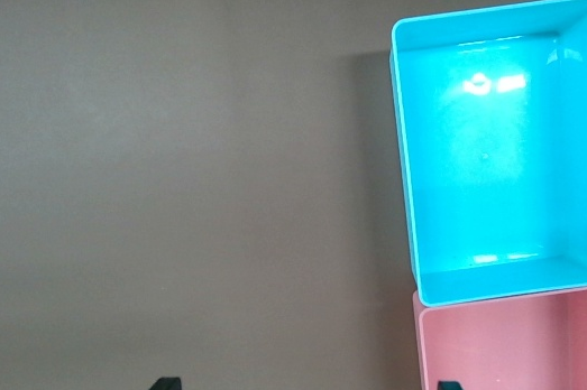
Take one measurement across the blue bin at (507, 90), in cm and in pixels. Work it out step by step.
Physical size ≈ 31.9 cm
Opposite edges: (501, 7), (530, 291)
Size in pixels = sqrt((530 - 501)^2 + (291 - 7)^2) = 285 px
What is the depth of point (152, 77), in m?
0.56
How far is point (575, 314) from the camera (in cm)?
60.7
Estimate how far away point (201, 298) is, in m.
0.61
